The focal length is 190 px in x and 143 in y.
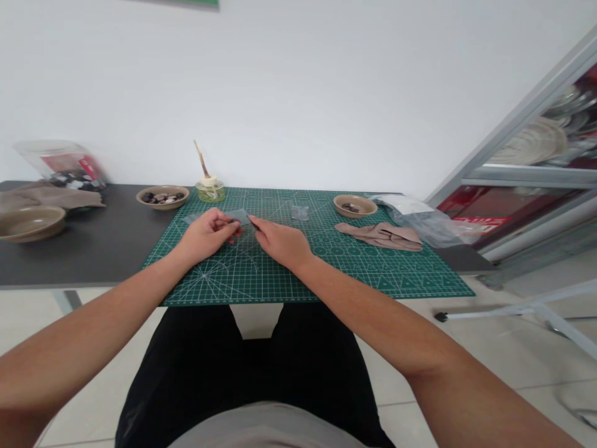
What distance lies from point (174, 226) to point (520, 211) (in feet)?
5.908

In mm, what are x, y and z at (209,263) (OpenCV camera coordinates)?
(-164, 96, 341)

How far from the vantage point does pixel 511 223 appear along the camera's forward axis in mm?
1272

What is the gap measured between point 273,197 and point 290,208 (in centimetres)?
7.9

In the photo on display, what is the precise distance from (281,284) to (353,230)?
24.2 centimetres

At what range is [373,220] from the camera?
0.541m

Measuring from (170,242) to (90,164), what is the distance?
0.389 meters

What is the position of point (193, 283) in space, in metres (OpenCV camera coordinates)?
(-0.174, 0.131, 0.306)

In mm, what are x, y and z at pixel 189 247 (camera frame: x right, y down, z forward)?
(-174, 50, 293)

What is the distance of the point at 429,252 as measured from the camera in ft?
1.519

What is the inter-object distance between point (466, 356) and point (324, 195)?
515mm

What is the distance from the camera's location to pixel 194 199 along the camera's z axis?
506mm

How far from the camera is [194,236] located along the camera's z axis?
30.0cm

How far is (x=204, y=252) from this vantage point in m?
0.304

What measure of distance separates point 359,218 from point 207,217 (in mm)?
388

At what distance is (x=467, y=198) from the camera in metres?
1.602

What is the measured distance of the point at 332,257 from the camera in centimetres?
40.0

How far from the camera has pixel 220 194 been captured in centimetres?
52.7
